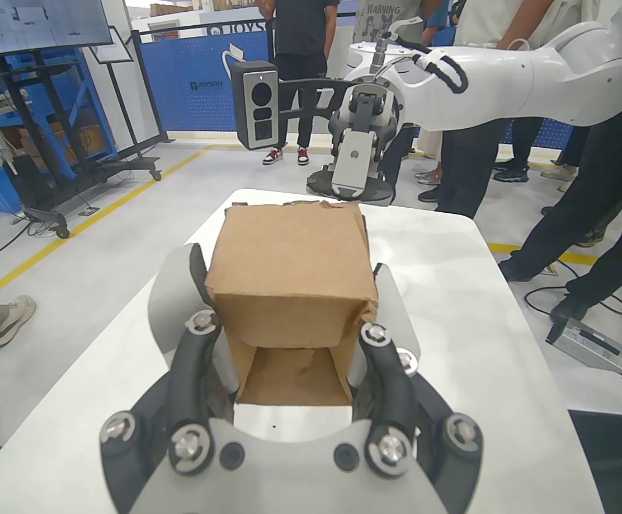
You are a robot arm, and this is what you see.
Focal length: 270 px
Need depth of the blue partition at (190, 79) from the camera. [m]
about 2.787 metres

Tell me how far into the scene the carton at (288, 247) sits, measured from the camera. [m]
about 0.108 metres

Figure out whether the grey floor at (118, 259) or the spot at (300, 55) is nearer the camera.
the grey floor at (118, 259)

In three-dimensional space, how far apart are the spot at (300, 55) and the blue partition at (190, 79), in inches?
about 60.1 inches

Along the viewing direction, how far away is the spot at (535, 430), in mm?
about 278 millimetres

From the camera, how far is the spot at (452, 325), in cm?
about 39.1 centimetres

